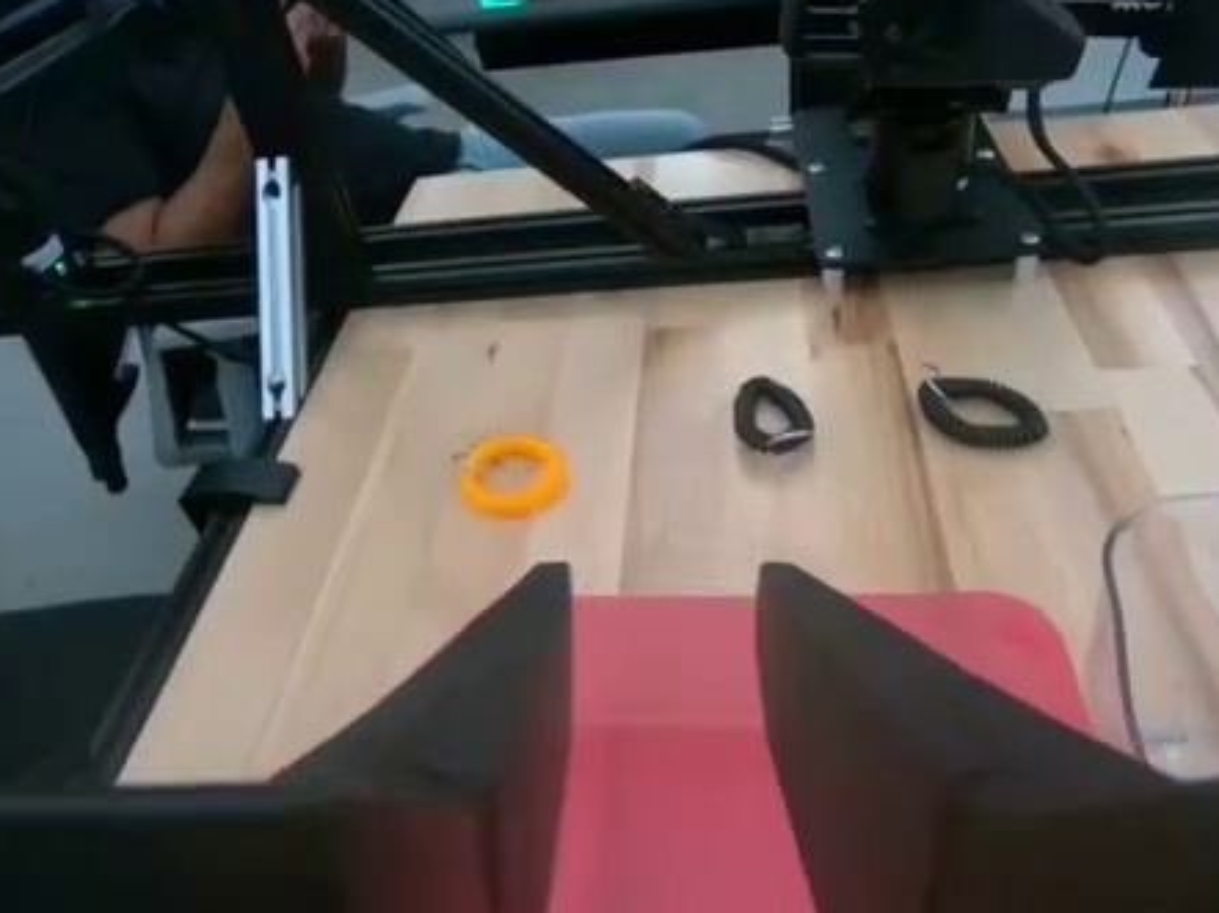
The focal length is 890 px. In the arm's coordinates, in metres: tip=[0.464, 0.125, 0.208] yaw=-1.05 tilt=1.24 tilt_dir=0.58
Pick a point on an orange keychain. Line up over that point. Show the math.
Orange keychain: pixel (511, 445)
Spot straight below the gripper: below the picture
Gap right in the picture ≈ -0.080 m
Gap up in the picture ≈ 0.282 m
Picture right, in the arm's axes = (cos(yaw), sin(yaw)) = (cos(-1.05), sin(-1.05)) = (0.498, -0.867)
Picture up, in the arm's axes = (-sin(yaw), cos(yaw)) = (0.867, 0.498)
Move = gap right * picture right + gap up * picture up = -0.080 * (0.498, -0.867) + 0.282 * (0.867, 0.498) = (0.205, 0.210) m
Goal = tip + move = (0.464, 0.125) + (0.205, 0.210) = (0.669, 0.335) m
Distance to move = sqrt(0.205^2 + 0.210^2) = 0.293 m
Already lined up (within 0.02 m)? 0.293 >= 0.02, so no
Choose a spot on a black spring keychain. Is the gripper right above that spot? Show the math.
Black spring keychain: pixel (944, 390)
Spot straight below the gripper: below the picture
Gap right in the picture ≈ 0.138 m
Gap up in the picture ≈ 0.285 m
Picture right, in the arm's axes = (cos(yaw), sin(yaw)) = (cos(-1.05), sin(-1.05)) = (0.498, -0.867)
Picture up, in the arm's axes = (-sin(yaw), cos(yaw)) = (0.867, 0.498)
Move = gap right * picture right + gap up * picture up = 0.138 * (0.498, -0.867) + 0.285 * (0.867, 0.498) = (0.316, 0.022) m
Goal = tip + move = (0.464, 0.125) + (0.316, 0.022) = (0.780, 0.147) m
Distance to move = sqrt(0.316^2 + 0.022^2) = 0.317 m
Lined up (within 0.02 m)? 0.317 >= 0.02, so no
